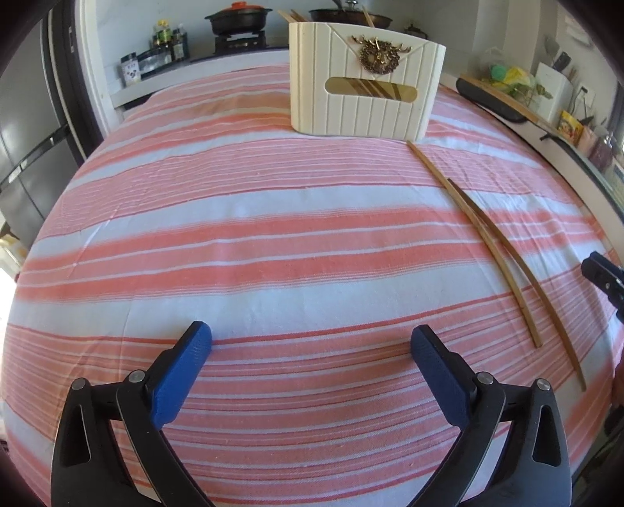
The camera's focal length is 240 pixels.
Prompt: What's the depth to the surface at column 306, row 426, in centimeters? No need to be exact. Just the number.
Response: 8

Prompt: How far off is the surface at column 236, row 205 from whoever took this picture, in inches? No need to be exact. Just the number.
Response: 6

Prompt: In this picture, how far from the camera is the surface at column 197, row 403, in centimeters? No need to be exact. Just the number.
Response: 9

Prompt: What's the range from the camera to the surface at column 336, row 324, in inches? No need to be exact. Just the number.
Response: 4

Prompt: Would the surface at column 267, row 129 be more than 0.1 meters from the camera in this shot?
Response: yes

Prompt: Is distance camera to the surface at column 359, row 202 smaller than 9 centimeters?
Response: no

